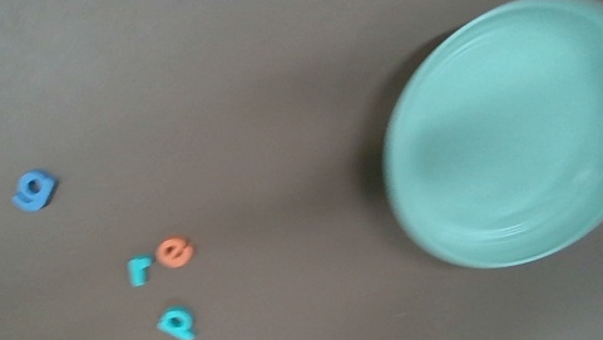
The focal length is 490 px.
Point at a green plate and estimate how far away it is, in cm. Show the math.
Position in the image: (520, 131)
Edge pixels: (517, 0), (517, 265)
Span in the image = 265 − 0 = 265 px
True span ≈ 20.1 cm
Depth = focal length × true span / span in the image = 490 × 20.1 / 265 = 37.2 cm
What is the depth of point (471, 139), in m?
0.37
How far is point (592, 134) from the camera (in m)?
0.37
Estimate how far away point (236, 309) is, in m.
0.43
